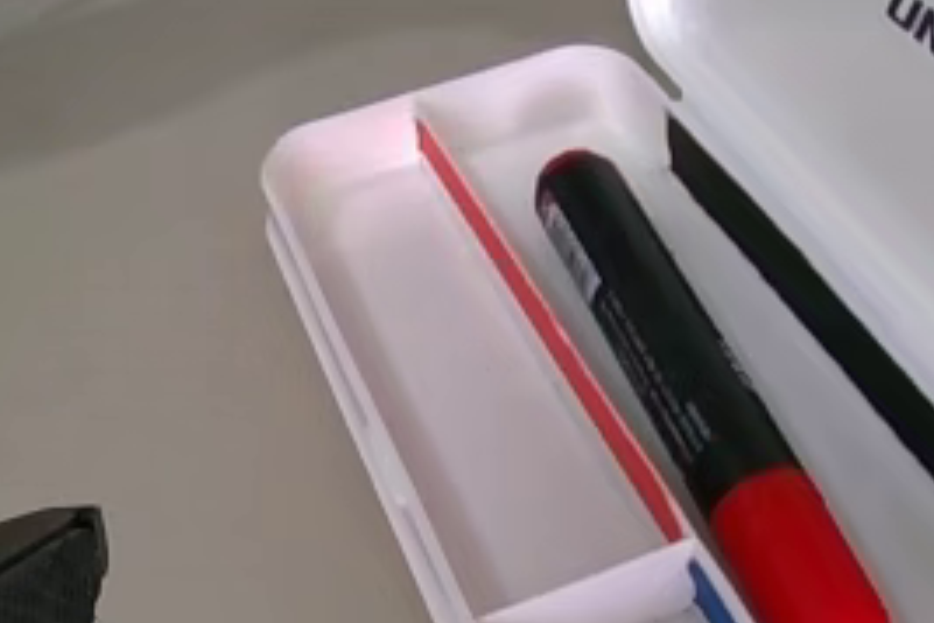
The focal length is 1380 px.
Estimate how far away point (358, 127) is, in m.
0.296
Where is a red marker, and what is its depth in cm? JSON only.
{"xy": [792, 565], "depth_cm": 21.2}
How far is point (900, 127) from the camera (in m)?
0.235
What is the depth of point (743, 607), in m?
0.221
